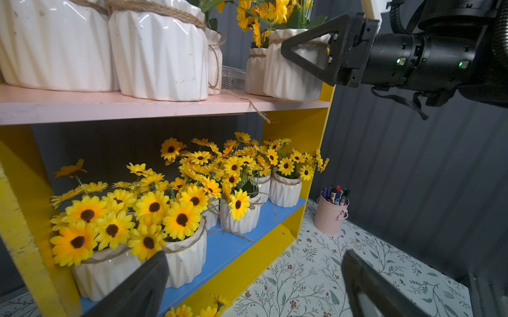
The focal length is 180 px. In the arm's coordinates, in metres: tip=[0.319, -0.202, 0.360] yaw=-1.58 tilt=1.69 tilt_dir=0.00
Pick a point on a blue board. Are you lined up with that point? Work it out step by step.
Blue board: pixel (228, 246)
Where the gripper would land if it went straight down: below the image
Error right in the image ≈ -0.031 m
Error up in the image ≈ 0.204 m
Image right, in the arm's axes = (cos(yaw), sin(yaw)) = (cos(-1.58), sin(-1.58)) = (-0.009, -1.000)
Image up, in the arm's axes = (-sin(yaw), cos(yaw)) = (1.000, -0.009)
Move = error right × image right + error up × image up = -0.031 × (-0.009, -1.000) + 0.204 × (1.000, -0.009) = (0.204, 0.029) m
New position = tip + move = (0.319, -0.202) + (0.204, 0.029) = (0.523, -0.173) m
Length of the move = √(0.204² + 0.029²) = 0.206 m
Lined up (within 0.02 m)? 0.206 ≥ 0.02, so no
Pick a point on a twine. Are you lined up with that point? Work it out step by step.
Twine: pixel (173, 12)
Where the gripper would land if it went straight down: below the image
Error right in the image ≈ -0.082 m
Error up in the image ≈ 0.109 m
Image right, in the arm's axes = (cos(yaw), sin(yaw)) = (cos(-1.58), sin(-1.58)) = (-0.009, -1.000)
Image up, in the arm's axes = (-sin(yaw), cos(yaw)) = (1.000, -0.009)
Move = error right × image right + error up × image up = -0.082 × (-0.009, -1.000) + 0.109 × (1.000, -0.009) = (0.110, 0.081) m
New position = tip + move = (0.319, -0.202) + (0.110, 0.081) = (0.429, -0.121) m
Length of the move = √(0.110² + 0.081²) = 0.137 m
Lined up (within 0.02 m)? 0.137 ≥ 0.02, so no
